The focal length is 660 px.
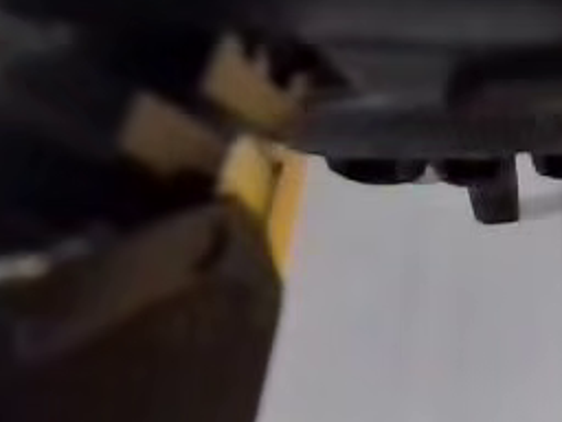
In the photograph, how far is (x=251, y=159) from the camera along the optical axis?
8.2cm

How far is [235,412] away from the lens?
73mm

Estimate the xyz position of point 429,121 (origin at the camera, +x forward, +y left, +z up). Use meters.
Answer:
(0.065, -0.014, 0.009)

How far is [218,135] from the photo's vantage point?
6.7 cm

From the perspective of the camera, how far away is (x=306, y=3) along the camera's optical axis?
0.053 metres

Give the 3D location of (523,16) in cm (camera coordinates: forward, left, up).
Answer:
(5.0, -1.8, 1.5)

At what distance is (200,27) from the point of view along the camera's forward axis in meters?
0.058

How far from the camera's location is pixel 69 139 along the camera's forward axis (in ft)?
0.205

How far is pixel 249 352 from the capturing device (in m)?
0.072

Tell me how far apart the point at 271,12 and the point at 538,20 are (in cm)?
2.0

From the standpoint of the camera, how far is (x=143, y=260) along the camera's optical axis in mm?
59

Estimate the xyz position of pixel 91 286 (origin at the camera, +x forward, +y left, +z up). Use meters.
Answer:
(0.056, 0.014, -0.006)

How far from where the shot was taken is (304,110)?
0.216ft
